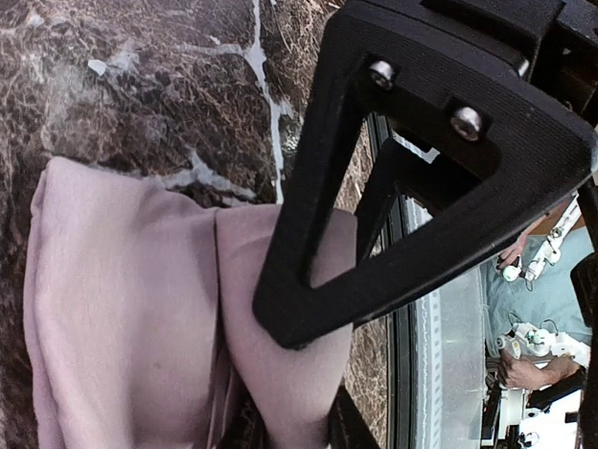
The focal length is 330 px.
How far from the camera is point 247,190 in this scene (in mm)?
115

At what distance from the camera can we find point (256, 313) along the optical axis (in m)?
0.078

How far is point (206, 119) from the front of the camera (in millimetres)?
104

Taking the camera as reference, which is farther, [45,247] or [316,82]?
[316,82]

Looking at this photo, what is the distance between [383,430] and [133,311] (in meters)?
0.172

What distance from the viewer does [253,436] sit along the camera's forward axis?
0.228ft

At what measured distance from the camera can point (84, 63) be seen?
7.0 centimetres

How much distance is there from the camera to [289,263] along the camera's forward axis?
76mm

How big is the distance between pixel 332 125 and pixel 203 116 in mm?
52

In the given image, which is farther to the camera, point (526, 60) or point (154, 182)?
point (154, 182)

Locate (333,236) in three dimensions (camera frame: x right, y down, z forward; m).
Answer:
(0.009, 0.003, 0.085)

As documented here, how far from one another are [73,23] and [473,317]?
578 millimetres

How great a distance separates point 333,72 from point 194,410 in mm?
89

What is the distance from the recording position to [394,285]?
0.062m

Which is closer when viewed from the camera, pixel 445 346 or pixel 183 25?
pixel 183 25

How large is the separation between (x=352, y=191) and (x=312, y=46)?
0.093 metres

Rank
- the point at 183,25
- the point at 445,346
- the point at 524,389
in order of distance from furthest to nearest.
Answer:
the point at 524,389 → the point at 445,346 → the point at 183,25

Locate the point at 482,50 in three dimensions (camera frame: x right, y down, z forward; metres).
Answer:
(0.037, -0.034, 0.052)

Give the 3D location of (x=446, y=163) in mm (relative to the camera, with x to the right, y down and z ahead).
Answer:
(55, -23, 113)

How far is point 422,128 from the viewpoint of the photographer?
0.067 m

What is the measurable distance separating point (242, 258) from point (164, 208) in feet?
0.077

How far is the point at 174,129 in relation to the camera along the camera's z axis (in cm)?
9.3

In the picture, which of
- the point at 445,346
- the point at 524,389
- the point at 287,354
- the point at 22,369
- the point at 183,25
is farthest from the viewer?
the point at 524,389
